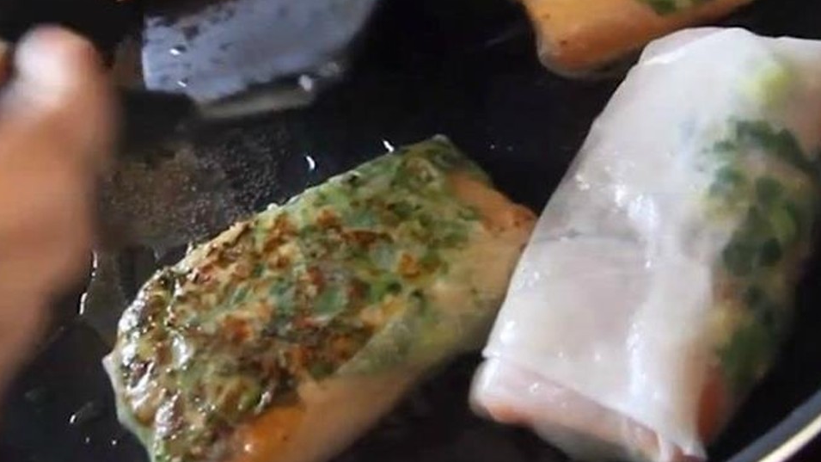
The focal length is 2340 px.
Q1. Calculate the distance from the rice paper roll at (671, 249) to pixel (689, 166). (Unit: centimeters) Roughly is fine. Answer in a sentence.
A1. The estimated distance from pixel (689, 166) to the rice paper roll at (671, 249) is 2 cm.

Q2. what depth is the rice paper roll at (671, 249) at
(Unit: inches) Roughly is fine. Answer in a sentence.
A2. The depth of the rice paper roll at (671, 249) is 20 in.

